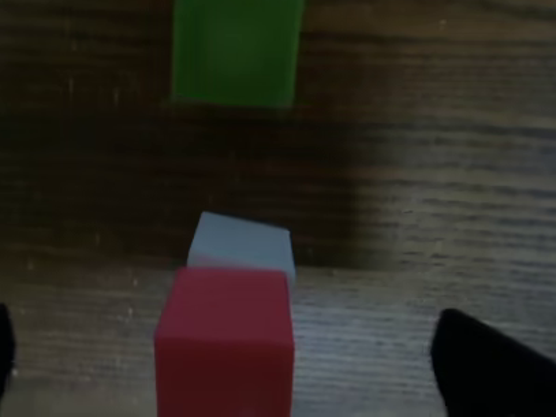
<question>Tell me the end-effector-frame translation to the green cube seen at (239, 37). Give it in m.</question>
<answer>right by 0.003 m, up by 0.059 m, forward by 0.023 m</answer>
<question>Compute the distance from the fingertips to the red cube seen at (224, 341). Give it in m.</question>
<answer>around 0.018 m</answer>
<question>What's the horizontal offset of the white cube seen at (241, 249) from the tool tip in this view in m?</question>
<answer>right by 0.005 m</answer>
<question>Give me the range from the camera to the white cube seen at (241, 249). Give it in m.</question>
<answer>around 0.112 m</answer>
